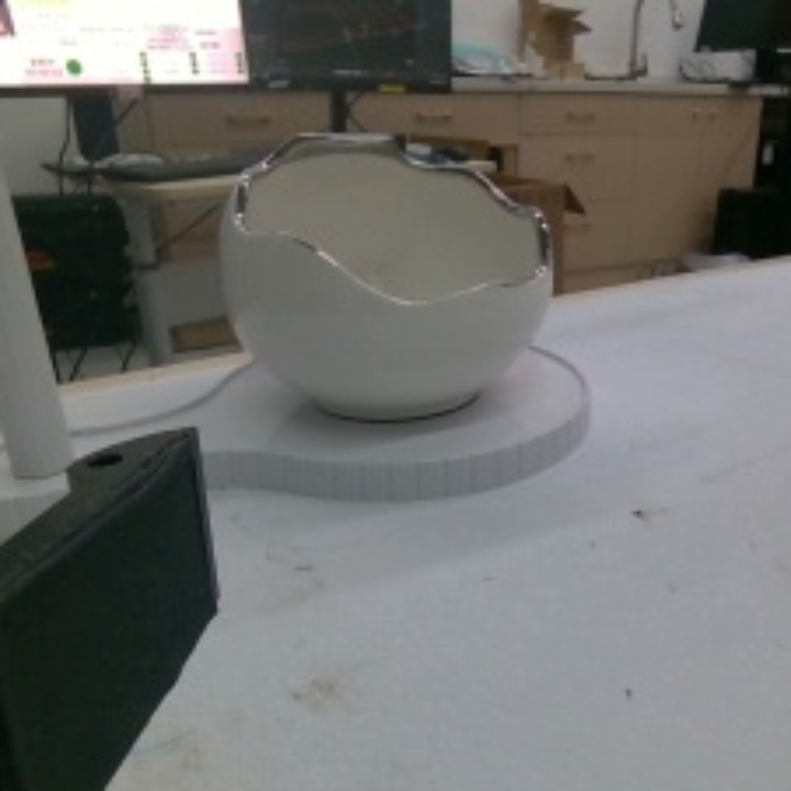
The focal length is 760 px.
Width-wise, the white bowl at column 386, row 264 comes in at 12.1cm.
